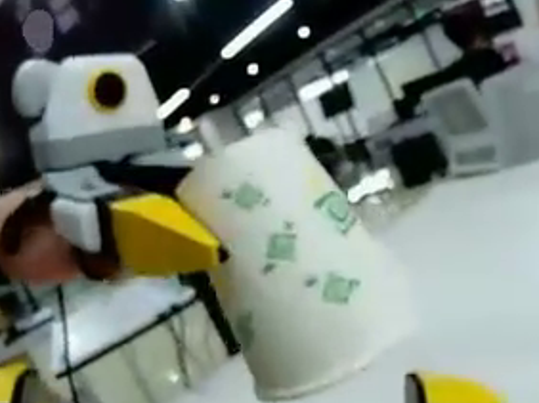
Please work out how wide the cup located at (x=301, y=266) is.
Just about 5.4 centimeters.

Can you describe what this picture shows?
A white cup with green printed marks is next to a white and yellow gripper in a blurry, office-like room with ceiling lights and tables.

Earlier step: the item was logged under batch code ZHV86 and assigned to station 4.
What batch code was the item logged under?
The item was logged under batch code ZHV86.

depth of the cup located at (x=301, y=266)
Its depth is about 12.0 centimeters.

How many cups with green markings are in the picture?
Just one

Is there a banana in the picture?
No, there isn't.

